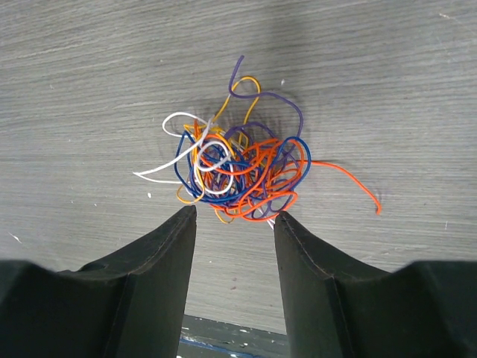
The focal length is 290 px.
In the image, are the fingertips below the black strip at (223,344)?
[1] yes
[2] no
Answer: 2
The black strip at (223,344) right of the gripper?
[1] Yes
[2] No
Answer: 2
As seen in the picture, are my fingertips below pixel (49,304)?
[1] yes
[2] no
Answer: 2
